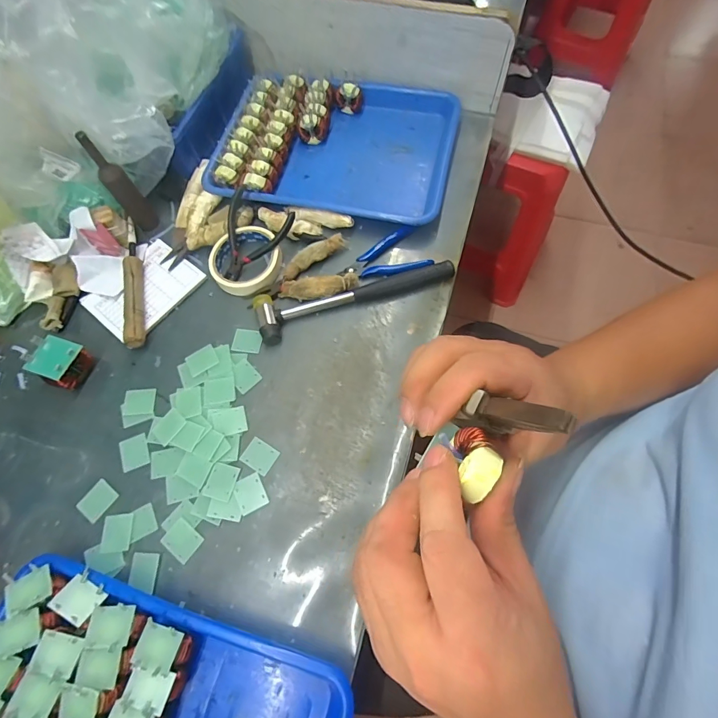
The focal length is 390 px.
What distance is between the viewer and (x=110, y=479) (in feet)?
1.40

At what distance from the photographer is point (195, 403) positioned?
0.45 m

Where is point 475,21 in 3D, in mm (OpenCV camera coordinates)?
(148, -429, 497)

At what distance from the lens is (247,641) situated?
33.8cm

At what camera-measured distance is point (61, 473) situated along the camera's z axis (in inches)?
17.10

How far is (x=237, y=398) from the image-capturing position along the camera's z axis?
1.469ft

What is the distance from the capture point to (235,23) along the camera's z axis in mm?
585

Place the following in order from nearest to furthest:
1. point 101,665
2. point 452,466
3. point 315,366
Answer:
point 452,466 < point 101,665 < point 315,366

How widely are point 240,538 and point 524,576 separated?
0.976 ft

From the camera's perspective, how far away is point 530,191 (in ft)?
3.14

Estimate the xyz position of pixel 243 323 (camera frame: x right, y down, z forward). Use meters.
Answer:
(-0.145, -0.045, 0.491)

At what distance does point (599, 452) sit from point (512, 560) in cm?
17.2

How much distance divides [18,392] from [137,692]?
0.36 meters

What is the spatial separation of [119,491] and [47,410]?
0.473ft

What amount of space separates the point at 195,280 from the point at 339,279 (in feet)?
0.62

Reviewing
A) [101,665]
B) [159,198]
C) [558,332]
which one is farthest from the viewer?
[558,332]

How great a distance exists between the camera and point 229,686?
1.148ft

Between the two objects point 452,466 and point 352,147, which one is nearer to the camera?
point 452,466

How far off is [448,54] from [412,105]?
7.7 centimetres

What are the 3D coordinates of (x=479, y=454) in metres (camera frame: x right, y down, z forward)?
(0.059, 0.047, 0.192)

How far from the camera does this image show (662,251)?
56.09 inches

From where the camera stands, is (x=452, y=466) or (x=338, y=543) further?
(x=338, y=543)

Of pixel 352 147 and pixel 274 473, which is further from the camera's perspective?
pixel 352 147
